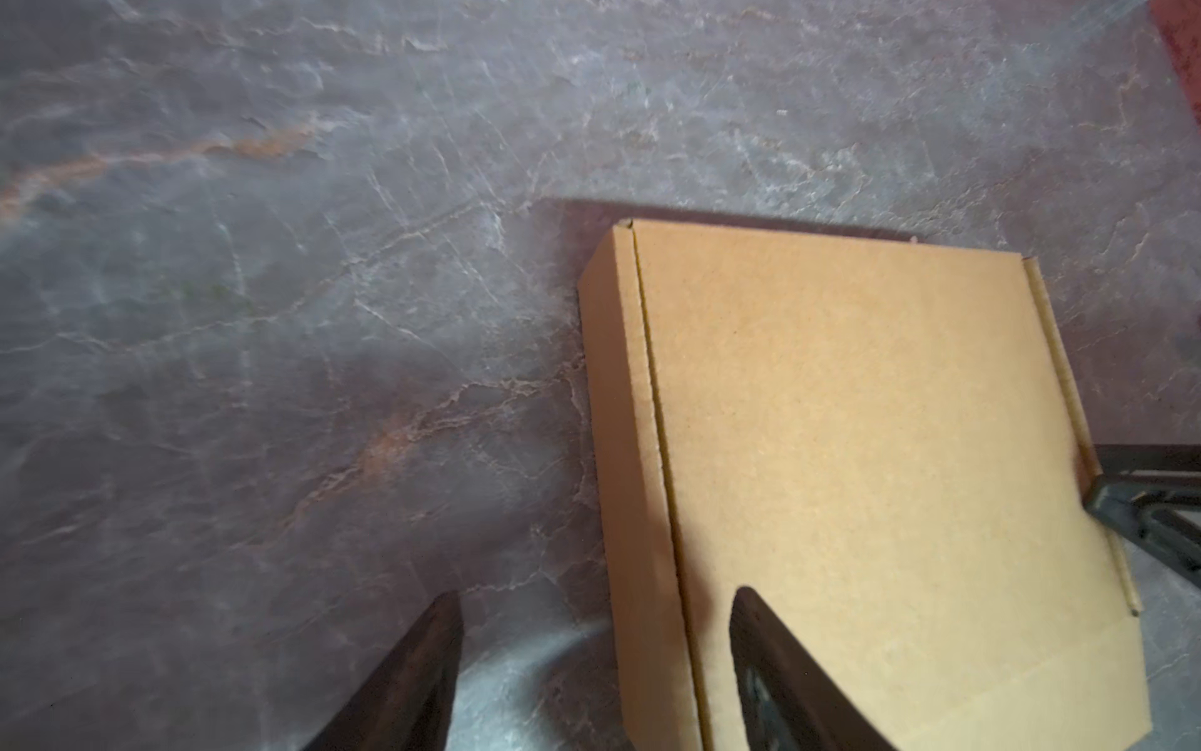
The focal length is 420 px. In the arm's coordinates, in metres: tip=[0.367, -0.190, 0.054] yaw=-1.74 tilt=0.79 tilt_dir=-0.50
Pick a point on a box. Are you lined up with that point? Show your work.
Box: pixel (844, 447)
Spot straight below the gripper: (548, 581)
Offset right in the picture ≈ 0.085 m
Offset up in the picture ≈ 0.038 m
Picture right, in the arm's axes = (cos(yaw), sin(yaw)) = (cos(-1.74), sin(-1.74)) = (-0.168, -0.986)
Picture up, in the arm's axes = (-sin(yaw), cos(yaw)) = (0.986, -0.168)
Move = offset right × picture right + offset up × picture up = 0.085 × (-0.168, -0.986) + 0.038 × (0.986, -0.168) = (0.023, -0.090) m
Goal = tip + move = (0.367, -0.190) + (0.023, -0.090) = (0.390, -0.280) m
Length of the move = √(0.023² + (-0.090)²) = 0.093 m
Lined up (within 0.02 m)? 0.093 ≥ 0.02, so no
